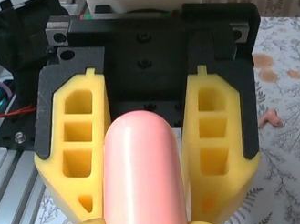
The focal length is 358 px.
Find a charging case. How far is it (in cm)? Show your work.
Pixel: (143, 205)
Edge pixels: (105, 219), (185, 216)
Size in the image = √((185 − 105)² + (219 − 216)²) = 80 px
Real size ≈ 1.9 cm
Distance from the camera = focal length × real size / size in the image = 358 × 1.9 / 80 = 8.5 cm
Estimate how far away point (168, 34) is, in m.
0.155
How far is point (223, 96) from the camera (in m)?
0.139
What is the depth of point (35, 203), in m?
0.373
